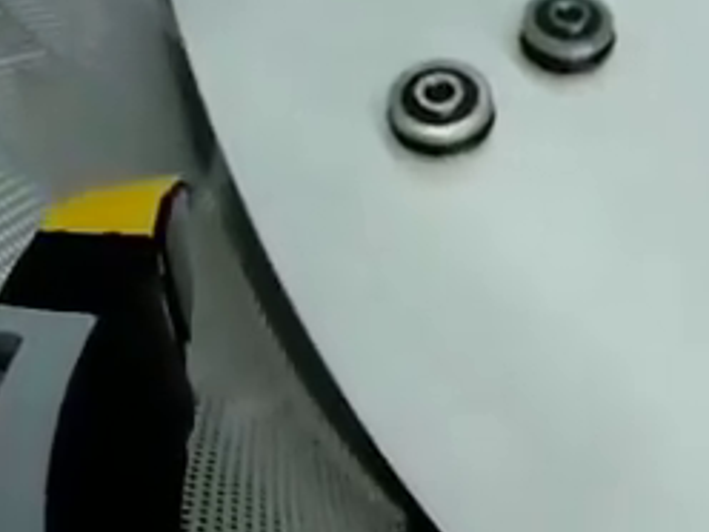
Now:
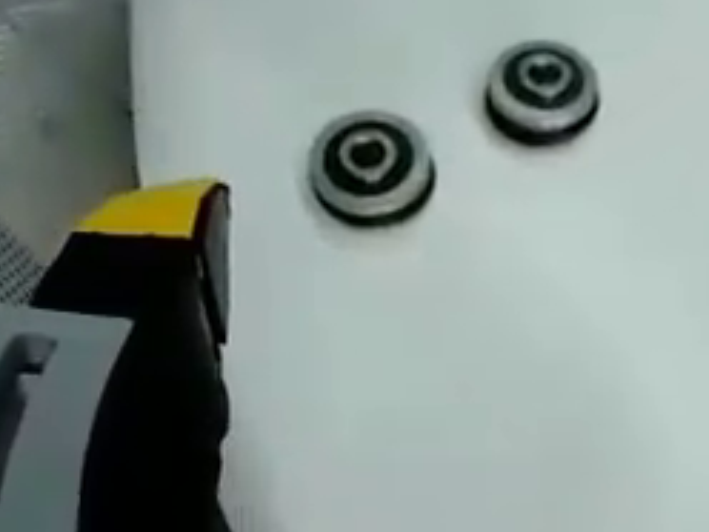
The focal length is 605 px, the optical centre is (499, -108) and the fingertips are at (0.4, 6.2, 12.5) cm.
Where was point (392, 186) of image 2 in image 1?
[463, 116]
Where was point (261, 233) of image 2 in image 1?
[348, 171]
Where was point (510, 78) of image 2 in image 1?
[541, 20]
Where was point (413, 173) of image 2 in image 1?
[479, 104]
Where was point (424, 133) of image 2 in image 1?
[481, 71]
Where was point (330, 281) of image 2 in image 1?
[418, 208]
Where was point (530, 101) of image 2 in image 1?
[560, 37]
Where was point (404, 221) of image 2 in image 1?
[474, 148]
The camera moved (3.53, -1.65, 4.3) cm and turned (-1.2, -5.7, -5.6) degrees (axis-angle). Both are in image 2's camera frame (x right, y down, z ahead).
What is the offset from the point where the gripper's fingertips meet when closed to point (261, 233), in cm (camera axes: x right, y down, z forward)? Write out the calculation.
In image 1: (348, 171)
Lens distortion: too large to triangulate
Estimated depth ≈ 17.4 cm
Right of the camera ≈ -8.2 cm
Down from the camera ≈ 11.8 cm
From the fingertips = (right, down, depth) - fingertips = (-8.2, 11.8, 17.4) - (0.4, 6.2, 12.5) = (-8.6, 5.6, 4.9) cm
Between the fingers? no
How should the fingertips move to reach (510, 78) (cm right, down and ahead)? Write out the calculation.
In image 1: (541, 20)
Lens distortion: small
Without the rotation = (541, 20) rotated by (1.2, 5.7, 5.6) degrees = (589, 15)
Disparity in x = 589 - 510 = 79 px
Pixels from centre = 589 - 499 = 90 px
Depth = (focal length * move right - pixels from centre * move ahead) / disparity = (605 * 3.53 - 90 * 4.3) / 79 = (2135.65 - 387) / 79 = 1748.65 / 79 = 22.1 cm
Right of the camera ≈ 0.4 cm
Down from the camera ≈ 7.1 cm
From the fingertips = (right, down, depth) - fingertips = (0.4, 7.1, 22.1) - (0.4, 6.2, 12.5) = (0.0, 0.9, 9.6) cm
Between the fingers? no
